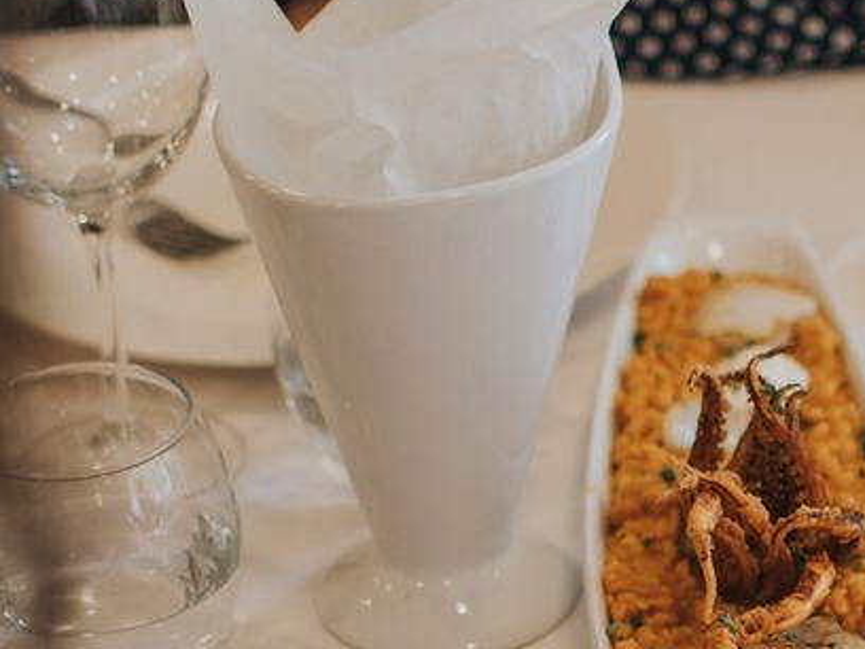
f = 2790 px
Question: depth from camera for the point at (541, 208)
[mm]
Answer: 894

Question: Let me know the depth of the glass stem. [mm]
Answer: 1054

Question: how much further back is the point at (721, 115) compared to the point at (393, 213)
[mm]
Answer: 490

